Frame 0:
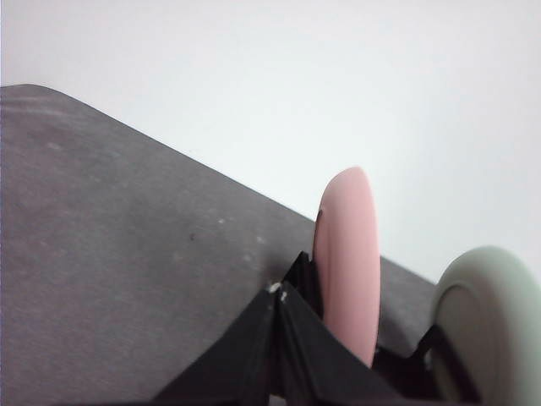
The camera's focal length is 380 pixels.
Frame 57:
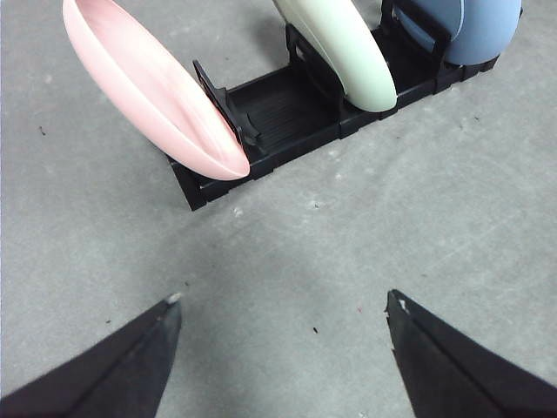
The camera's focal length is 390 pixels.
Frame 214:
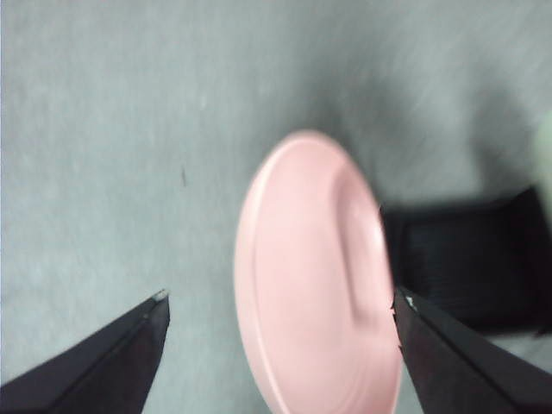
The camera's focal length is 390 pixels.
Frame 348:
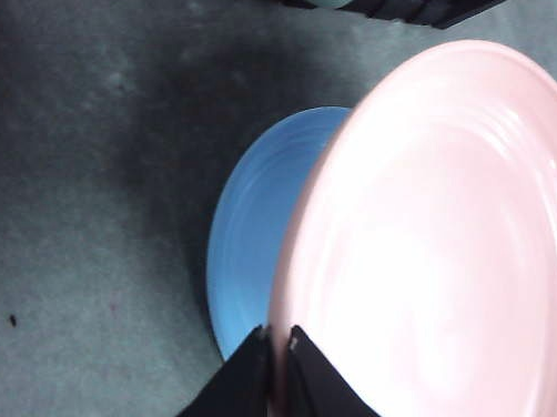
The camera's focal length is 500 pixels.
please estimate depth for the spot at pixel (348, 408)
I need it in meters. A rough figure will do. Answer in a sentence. The spot at pixel (348, 408) is at a depth of 0.08 m.
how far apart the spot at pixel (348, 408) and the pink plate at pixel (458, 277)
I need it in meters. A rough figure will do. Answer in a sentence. The Euclidean distance from the spot at pixel (348, 408) to the pink plate at pixel (458, 277) measures 0.12 m.
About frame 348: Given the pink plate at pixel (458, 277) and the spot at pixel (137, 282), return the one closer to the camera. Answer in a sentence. Between the pink plate at pixel (458, 277) and the spot at pixel (137, 282), the one closer to the camera is the pink plate at pixel (458, 277).
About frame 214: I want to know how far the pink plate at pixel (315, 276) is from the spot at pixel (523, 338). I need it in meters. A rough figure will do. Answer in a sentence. The 3D distance between the pink plate at pixel (315, 276) and the spot at pixel (523, 338) comes to 0.19 m.
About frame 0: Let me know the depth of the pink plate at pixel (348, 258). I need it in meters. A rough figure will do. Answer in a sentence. The camera sees the pink plate at pixel (348, 258) at a depth of 0.27 m.
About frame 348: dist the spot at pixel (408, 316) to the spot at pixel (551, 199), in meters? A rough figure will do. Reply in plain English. Straight-line distance, the spot at pixel (408, 316) to the spot at pixel (551, 199): 0.10 m.
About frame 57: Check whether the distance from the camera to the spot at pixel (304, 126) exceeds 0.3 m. Yes
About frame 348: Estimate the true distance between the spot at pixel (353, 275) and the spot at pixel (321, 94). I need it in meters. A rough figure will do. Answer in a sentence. A straight line from the spot at pixel (353, 275) to the spot at pixel (321, 94) would be 0.21 m long.
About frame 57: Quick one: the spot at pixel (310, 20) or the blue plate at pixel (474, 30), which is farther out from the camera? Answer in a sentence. For the blue plate at pixel (474, 30) versus the spot at pixel (310, 20), the deeper object is the blue plate at pixel (474, 30).
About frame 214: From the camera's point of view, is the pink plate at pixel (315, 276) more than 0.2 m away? Yes
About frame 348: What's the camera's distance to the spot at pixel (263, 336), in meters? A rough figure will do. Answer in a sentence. Relative to the camera, the spot at pixel (263, 336) sits at a depth of 0.11 m.
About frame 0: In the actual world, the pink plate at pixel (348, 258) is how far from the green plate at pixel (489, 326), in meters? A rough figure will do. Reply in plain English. Straight-line distance, the pink plate at pixel (348, 258) to the green plate at pixel (489, 326): 0.15 m.
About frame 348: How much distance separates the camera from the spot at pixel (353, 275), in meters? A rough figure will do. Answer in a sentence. The camera sees the spot at pixel (353, 275) at a depth of 0.16 m.
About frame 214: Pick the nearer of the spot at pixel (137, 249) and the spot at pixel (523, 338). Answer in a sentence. The spot at pixel (137, 249) and the spot at pixel (523, 338) differ in depth, and the closer of them is the spot at pixel (523, 338).
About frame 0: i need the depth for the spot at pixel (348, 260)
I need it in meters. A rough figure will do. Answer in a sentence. The camera's distance to the spot at pixel (348, 260) comes out to 0.27 m.
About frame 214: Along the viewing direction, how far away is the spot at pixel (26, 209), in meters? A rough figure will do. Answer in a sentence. The spot at pixel (26, 209) appears at a camera distance of 0.41 m.
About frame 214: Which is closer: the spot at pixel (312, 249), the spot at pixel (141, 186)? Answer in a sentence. Checking the spot at pixel (312, 249) against the spot at pixel (141, 186), the one with less depth is the spot at pixel (312, 249).
